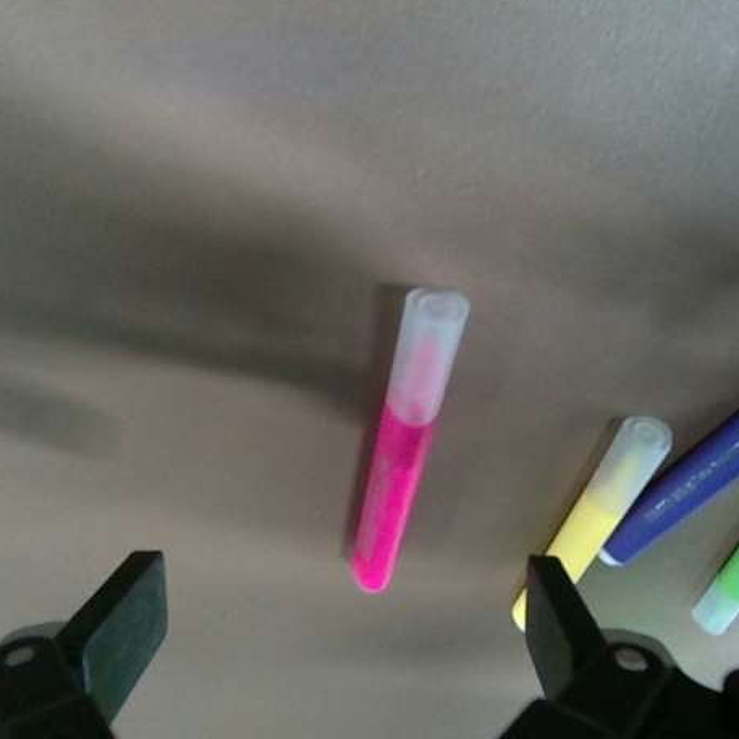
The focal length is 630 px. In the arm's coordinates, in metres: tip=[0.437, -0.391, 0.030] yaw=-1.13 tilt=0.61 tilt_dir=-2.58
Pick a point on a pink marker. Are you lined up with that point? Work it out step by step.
Pink marker: at (400, 453)
Going straight down, the gripper lands at: (338, 476)
Error right in the image ≈ 0.017 m
Error up in the image ≈ 0.021 m
Image right, in the arm's axes = (cos(yaw), sin(yaw)) = (cos(-1.13), sin(-1.13)) = (0.427, -0.904)
Image up, in the arm's axes = (-sin(yaw), cos(yaw)) = (0.904, 0.427)
Move = error right * image right + error up * image up = 0.017 * (0.427, -0.904) + 0.021 * (0.904, 0.427) = (0.026, -0.006) m
Goal = tip + move = (0.437, -0.391) + (0.026, -0.006) = (0.463, -0.397) m
Distance to move = sqrt(0.026^2 + (-0.006)^2) = 0.027 m
Lined up (within 0.02 m)? 0.027 >= 0.02, so no
